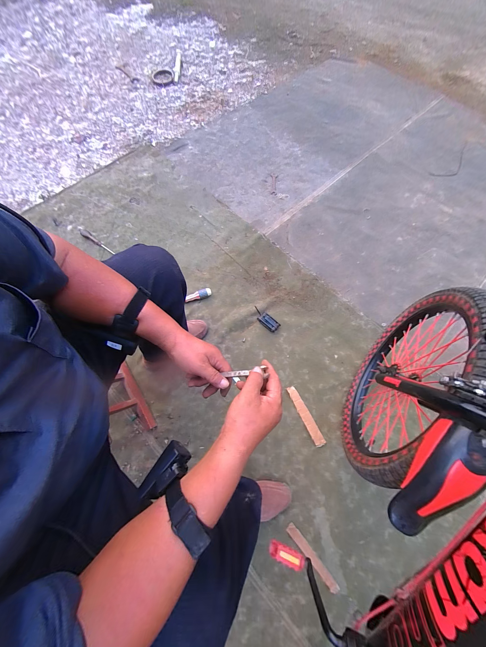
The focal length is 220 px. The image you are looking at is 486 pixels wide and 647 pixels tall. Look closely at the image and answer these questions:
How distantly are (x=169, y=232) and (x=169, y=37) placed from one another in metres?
2.01

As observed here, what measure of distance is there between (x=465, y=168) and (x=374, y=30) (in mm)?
1309

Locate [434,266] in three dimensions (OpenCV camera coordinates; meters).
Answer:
(0.854, -0.254, 0.976)

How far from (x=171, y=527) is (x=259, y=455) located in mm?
520

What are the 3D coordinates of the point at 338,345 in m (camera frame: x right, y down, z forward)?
(0.376, 0.085, 0.859)

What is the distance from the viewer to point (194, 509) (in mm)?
244

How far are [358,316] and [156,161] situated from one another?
129.9 centimetres

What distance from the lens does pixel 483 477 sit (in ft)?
0.98

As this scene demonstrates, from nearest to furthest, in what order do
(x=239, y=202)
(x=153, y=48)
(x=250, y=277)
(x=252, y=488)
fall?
1. (x=252, y=488)
2. (x=250, y=277)
3. (x=239, y=202)
4. (x=153, y=48)

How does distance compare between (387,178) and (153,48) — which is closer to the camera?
(387,178)

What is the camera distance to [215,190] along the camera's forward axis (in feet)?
3.73

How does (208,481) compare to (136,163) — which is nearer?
(208,481)

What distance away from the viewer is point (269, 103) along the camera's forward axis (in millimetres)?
1349

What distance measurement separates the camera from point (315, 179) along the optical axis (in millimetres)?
1140

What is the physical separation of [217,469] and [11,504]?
181 mm

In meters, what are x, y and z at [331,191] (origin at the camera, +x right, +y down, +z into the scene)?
(0.448, -0.668, 1.108)

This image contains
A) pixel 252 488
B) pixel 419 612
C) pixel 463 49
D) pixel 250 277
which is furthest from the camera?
pixel 463 49

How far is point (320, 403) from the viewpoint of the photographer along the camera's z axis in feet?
2.54

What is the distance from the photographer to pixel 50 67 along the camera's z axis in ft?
5.18

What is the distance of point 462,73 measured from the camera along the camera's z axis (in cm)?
140.0

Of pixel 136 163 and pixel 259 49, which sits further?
pixel 259 49

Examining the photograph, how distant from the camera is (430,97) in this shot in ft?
4.31

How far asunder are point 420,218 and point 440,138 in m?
0.60
